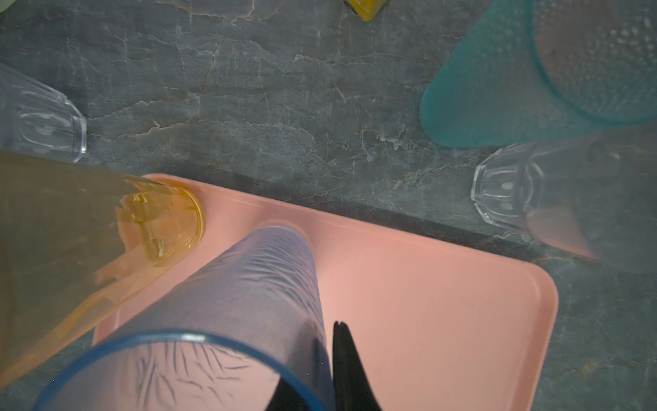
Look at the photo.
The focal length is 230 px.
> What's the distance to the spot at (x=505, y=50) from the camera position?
Approx. 0.10 metres
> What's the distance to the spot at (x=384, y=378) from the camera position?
Approx. 0.21 metres
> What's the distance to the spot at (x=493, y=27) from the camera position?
Approx. 0.10 metres
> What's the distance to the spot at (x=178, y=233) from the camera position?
Approx. 0.16 metres
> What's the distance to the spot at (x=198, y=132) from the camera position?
Approx. 0.20 metres
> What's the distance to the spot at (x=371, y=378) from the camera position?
Approx. 0.21 metres
